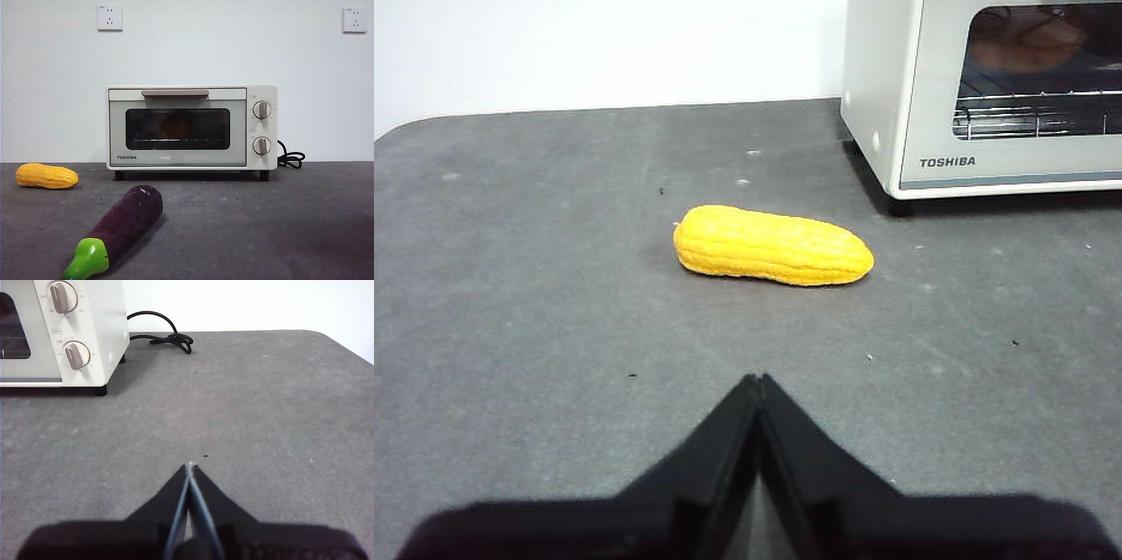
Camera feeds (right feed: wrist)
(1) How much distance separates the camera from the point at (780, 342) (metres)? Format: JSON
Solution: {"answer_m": 0.319}
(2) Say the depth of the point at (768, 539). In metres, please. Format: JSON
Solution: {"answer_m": 0.220}
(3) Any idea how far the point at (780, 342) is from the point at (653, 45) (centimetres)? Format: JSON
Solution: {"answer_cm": 51.5}
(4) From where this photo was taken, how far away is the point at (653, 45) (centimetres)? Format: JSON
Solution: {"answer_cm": 68.9}
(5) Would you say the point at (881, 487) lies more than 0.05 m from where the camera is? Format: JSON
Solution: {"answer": true}
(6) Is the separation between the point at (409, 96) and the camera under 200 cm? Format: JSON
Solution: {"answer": true}
